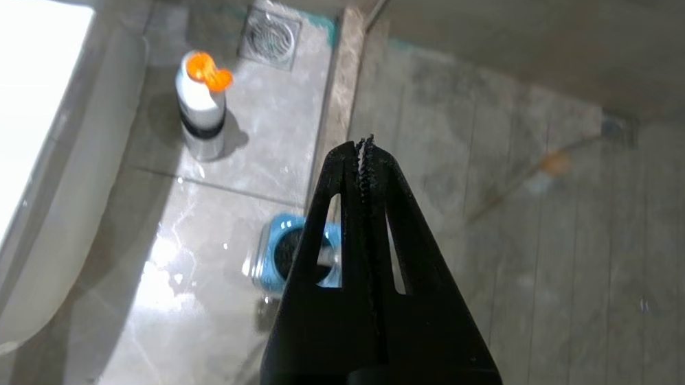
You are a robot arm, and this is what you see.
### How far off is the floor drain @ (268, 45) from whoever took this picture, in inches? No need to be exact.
Approx. 32in

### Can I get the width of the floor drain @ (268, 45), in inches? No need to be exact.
Approx. 4in

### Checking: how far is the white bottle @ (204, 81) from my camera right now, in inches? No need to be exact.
Approx. 20in

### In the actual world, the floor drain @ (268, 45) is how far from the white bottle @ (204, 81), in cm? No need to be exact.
Approx. 35cm

